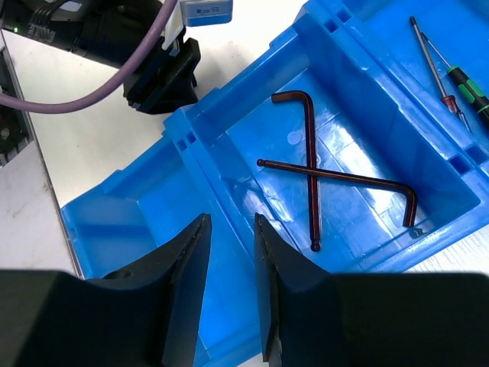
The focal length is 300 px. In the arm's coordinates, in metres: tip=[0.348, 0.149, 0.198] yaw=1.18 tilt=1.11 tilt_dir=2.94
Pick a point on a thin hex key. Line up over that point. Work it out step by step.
Thin hex key: pixel (374, 183)
Spot straight below the gripper: (298, 235)
Gap right in the image: about 0.078 m
Gap up in the image: about 0.049 m
Image right, in the arm's axes = (cos(yaw), sin(yaw)) = (cos(1.18), sin(1.18)) = (0.381, 0.925)
Image up, in the arm's axes = (-sin(yaw), cos(yaw)) = (-0.925, 0.381)
Move = gap right * image right + gap up * image up = 0.078 * (0.381, 0.925) + 0.049 * (-0.925, 0.381) = (-0.016, 0.091) m
New position = tip + move = (0.348, 0.149) + (-0.016, 0.091) = (0.332, 0.240) m
Length of the move = sqrt((-0.016)^2 + 0.091^2) = 0.092 m
Lined up before the move (within 0.02 m)? 0.092 >= 0.02, so no
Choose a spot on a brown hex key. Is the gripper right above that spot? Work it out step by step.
Brown hex key: pixel (301, 95)
Spot straight below the gripper: (298, 235)
Gap right in the image: about 0.010 m
Gap up in the image: about 0.150 m
Image right, in the arm's axes = (cos(yaw), sin(yaw)) = (cos(1.18), sin(1.18)) = (0.381, 0.925)
Image up, in the arm's axes = (-sin(yaw), cos(yaw)) = (-0.925, 0.381)
Move = gap right * image right + gap up * image up = 0.010 * (0.381, 0.925) + 0.150 * (-0.925, 0.381) = (-0.135, 0.066) m
New position = tip + move = (0.348, 0.149) + (-0.135, 0.066) = (0.213, 0.215) m
Length of the move = sqrt((-0.135)^2 + 0.066^2) = 0.150 m
Lined up (within 0.02 m)? 0.150 >= 0.02, so no
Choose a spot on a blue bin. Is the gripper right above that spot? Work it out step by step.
Blue bin: pixel (376, 129)
Spot straight below the gripper: (298, 235)
Gap right in the image: about 0.081 m
Gap up in the image: about 0.093 m
Image right, in the arm's axes = (cos(yaw), sin(yaw)) = (cos(1.18), sin(1.18)) = (0.381, 0.925)
Image up, in the arm's axes = (-sin(yaw), cos(yaw)) = (-0.925, 0.381)
Move = gap right * image right + gap up * image up = 0.081 * (0.381, 0.925) + 0.093 * (-0.925, 0.381) = (-0.055, 0.110) m
New position = tip + move = (0.348, 0.149) + (-0.055, 0.110) = (0.293, 0.259) m
Length of the move = sqrt((-0.055)^2 + 0.110^2) = 0.123 m
Lined up (within 0.02 m)? 0.123 >= 0.02, so no
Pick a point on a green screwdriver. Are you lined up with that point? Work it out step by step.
Green screwdriver: pixel (469, 89)
Spot straight below the gripper: (298, 235)
Gap right in the image: about 0.162 m
Gap up in the image: about 0.129 m
Image right, in the arm's axes = (cos(yaw), sin(yaw)) = (cos(1.18), sin(1.18)) = (0.381, 0.925)
Image up, in the arm's axes = (-sin(yaw), cos(yaw)) = (-0.925, 0.381)
Move = gap right * image right + gap up * image up = 0.162 * (0.381, 0.925) + 0.129 * (-0.925, 0.381) = (-0.058, 0.199) m
New position = tip + move = (0.348, 0.149) + (-0.058, 0.199) = (0.290, 0.348) m
Length of the move = sqrt((-0.058)^2 + 0.199^2) = 0.207 m
Lined up (within 0.02 m)? 0.207 >= 0.02, so no
